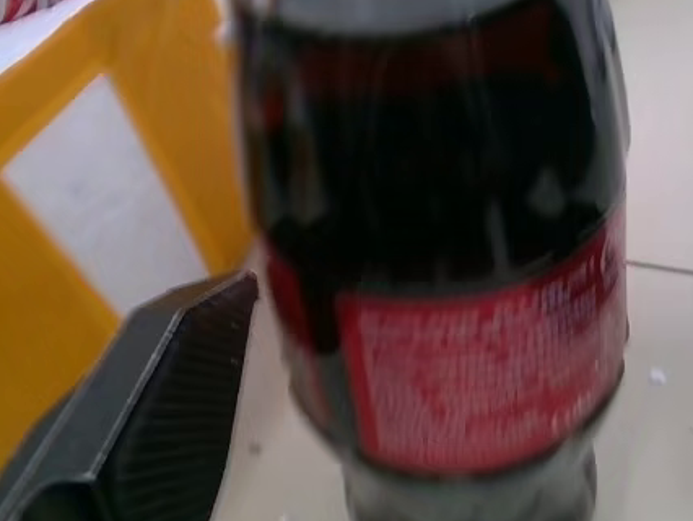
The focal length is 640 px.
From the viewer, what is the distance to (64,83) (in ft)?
0.482

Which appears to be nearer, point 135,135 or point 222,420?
point 222,420

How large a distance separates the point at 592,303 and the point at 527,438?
2.2 centimetres

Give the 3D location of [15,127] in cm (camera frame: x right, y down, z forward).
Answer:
(-6.9, -2.8, 13.7)

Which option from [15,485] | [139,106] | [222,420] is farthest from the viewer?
[139,106]

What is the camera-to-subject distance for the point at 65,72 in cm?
14.7

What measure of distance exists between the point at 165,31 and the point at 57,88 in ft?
0.128

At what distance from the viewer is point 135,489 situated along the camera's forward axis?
62mm

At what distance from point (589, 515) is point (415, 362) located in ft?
0.302

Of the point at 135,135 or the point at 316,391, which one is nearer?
the point at 316,391

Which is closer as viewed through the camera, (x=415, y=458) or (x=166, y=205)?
(x=415, y=458)

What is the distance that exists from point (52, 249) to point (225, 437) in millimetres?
89

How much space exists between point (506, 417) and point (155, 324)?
0.157 feet

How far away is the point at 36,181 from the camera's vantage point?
5.66 inches

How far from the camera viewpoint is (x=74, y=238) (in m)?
0.156

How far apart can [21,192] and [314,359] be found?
8.8 centimetres

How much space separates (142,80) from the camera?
0.555 feet

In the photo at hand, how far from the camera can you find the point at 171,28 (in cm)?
17.5

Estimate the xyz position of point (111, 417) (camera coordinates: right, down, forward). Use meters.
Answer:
(-0.022, 0.015, 0.062)

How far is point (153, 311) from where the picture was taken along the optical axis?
7.7 cm

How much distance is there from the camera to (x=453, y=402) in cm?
8.5

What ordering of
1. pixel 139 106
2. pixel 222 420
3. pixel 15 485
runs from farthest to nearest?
pixel 139 106 → pixel 222 420 → pixel 15 485

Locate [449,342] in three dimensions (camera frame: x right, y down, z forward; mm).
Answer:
(13, 10, 79)
